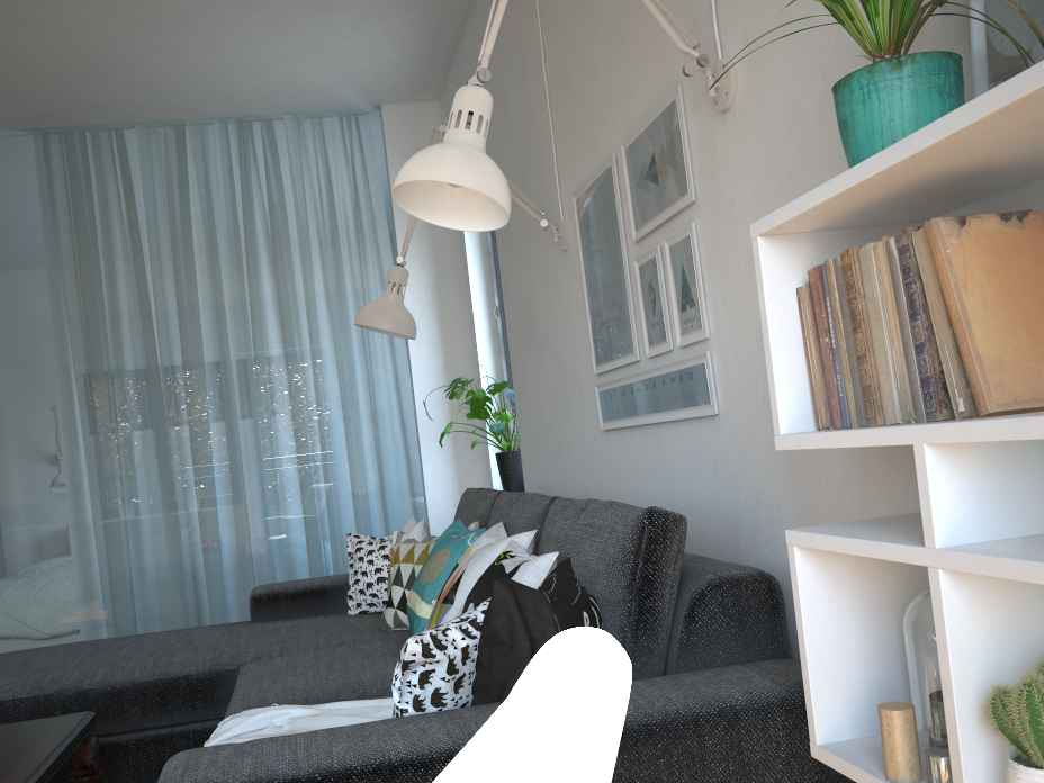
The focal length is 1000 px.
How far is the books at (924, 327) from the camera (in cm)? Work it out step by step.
Opposite edges: (896, 234), (941, 420)
Physical size: about 20.3 cm
Size in the image = sqrt((941 - 896)^2 + (420 - 234)^2) = 191 px
Depth = focal length * physical size / size in the image = 1000 * 20.3 / 191 = 106.3 cm
